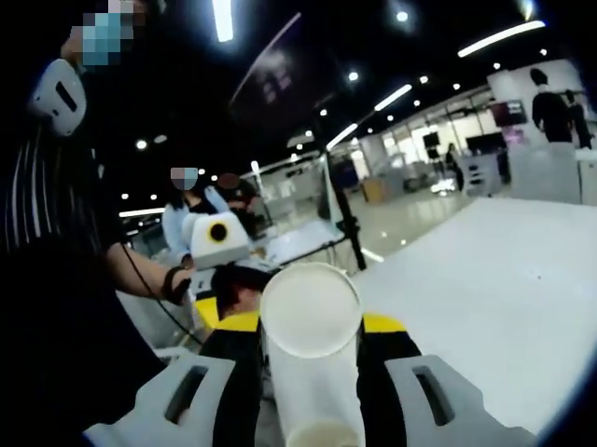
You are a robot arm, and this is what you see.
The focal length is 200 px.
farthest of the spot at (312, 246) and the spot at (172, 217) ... the spot at (172, 217)
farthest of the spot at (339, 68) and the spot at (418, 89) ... the spot at (418, 89)
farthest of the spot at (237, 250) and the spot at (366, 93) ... the spot at (366, 93)
